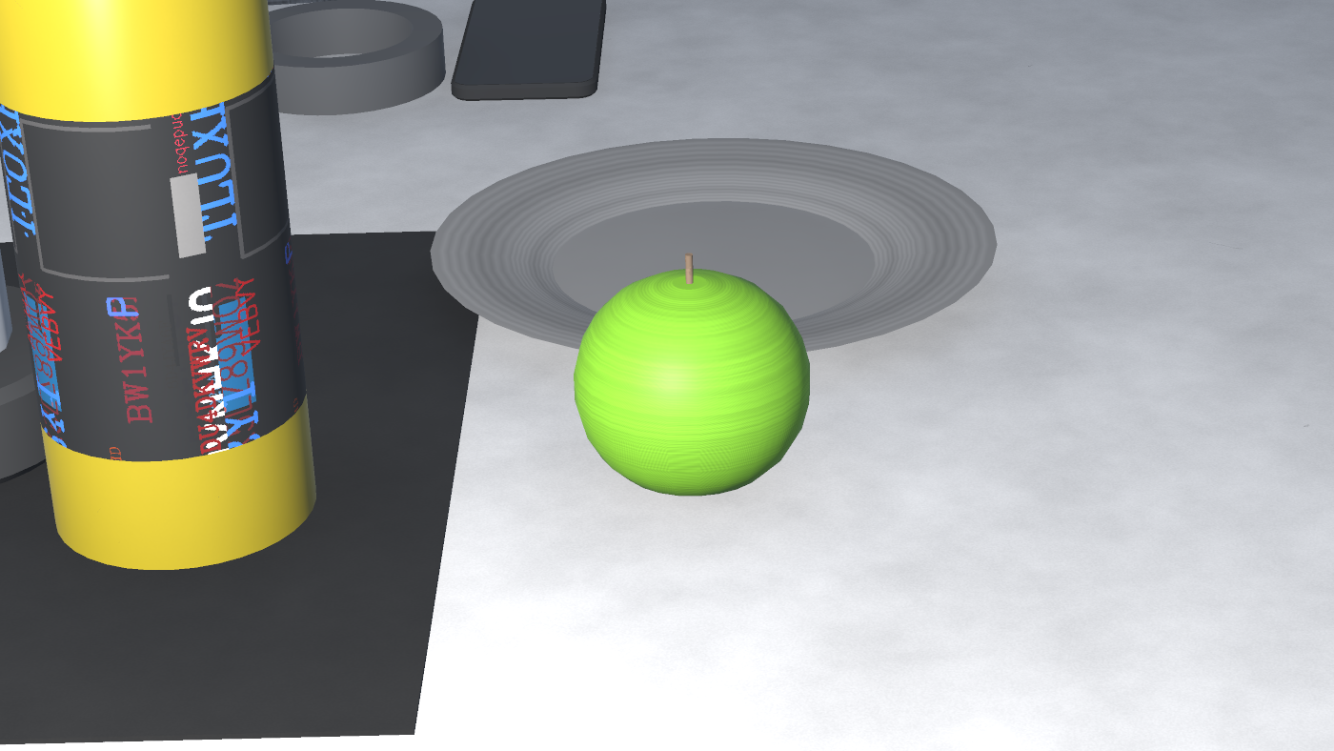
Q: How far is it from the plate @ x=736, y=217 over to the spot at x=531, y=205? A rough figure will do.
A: 86 millimetres
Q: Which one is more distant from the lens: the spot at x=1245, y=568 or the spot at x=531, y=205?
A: The spot at x=531, y=205
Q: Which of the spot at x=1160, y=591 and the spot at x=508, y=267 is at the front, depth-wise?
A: The spot at x=1160, y=591
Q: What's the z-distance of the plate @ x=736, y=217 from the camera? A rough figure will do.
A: 1085 millimetres
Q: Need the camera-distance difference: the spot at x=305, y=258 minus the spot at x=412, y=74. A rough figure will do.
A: -171 millimetres
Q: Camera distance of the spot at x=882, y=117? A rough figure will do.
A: 1205 millimetres
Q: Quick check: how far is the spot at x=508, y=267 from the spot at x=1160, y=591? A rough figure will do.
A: 327 millimetres
